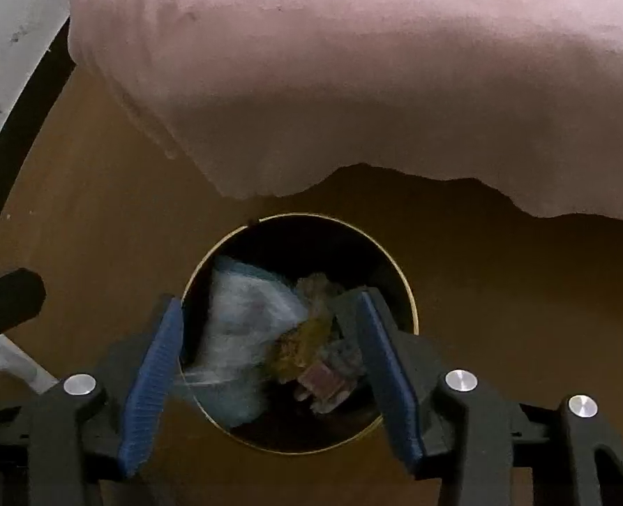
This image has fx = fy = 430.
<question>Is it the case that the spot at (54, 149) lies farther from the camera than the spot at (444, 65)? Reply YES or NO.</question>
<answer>YES</answer>
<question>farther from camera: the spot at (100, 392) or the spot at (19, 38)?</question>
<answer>spot at (19, 38)</answer>
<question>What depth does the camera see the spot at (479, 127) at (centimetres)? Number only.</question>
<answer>30.6</answer>
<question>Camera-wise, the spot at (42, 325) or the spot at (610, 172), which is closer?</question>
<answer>spot at (610, 172)</answer>
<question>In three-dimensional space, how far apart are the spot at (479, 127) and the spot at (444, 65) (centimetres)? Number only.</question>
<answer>6.6</answer>
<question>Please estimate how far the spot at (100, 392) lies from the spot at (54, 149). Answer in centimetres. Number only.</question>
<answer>103.8</answer>
